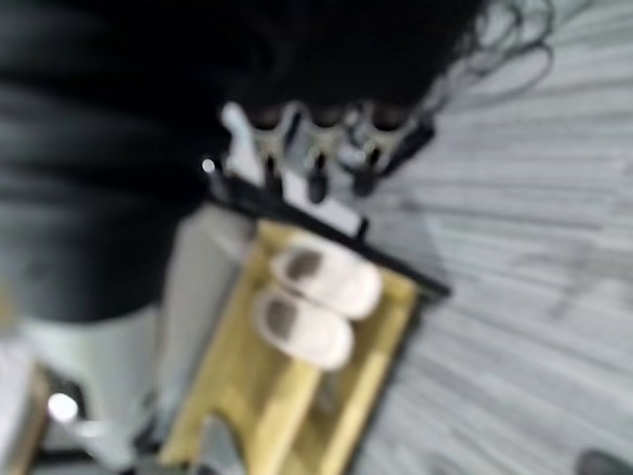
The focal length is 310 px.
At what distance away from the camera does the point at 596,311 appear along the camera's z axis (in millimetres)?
492

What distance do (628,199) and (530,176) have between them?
0.504 feet

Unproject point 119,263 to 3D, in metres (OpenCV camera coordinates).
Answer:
(-0.072, 0.004, 0.124)

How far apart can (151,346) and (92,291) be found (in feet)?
0.35

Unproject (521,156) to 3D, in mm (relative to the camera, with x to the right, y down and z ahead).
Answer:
(448, -195, 638)

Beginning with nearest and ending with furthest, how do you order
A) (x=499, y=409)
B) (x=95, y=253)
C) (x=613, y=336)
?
(x=95, y=253) < (x=613, y=336) < (x=499, y=409)

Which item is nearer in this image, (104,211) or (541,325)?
(104,211)

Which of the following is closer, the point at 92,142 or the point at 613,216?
the point at 92,142

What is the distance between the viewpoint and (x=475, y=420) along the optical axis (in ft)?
1.93

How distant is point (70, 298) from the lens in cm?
12.7

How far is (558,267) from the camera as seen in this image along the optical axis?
0.54 m

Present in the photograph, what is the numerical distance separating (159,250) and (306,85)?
90 millimetres

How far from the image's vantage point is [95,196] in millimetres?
95

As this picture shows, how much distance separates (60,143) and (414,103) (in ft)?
0.31

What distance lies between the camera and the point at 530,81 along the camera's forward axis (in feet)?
2.19

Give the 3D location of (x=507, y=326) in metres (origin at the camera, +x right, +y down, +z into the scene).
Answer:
(0.381, 0.136, 0.579)

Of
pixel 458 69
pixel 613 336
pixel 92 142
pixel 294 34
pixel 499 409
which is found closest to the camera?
pixel 294 34

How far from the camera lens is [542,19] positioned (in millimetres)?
686

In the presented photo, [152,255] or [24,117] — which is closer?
[24,117]

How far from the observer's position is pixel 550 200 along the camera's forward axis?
1.913ft

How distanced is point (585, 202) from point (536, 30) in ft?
1.42

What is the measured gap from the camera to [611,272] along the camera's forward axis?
49.1 centimetres

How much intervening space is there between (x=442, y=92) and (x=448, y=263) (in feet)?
1.51
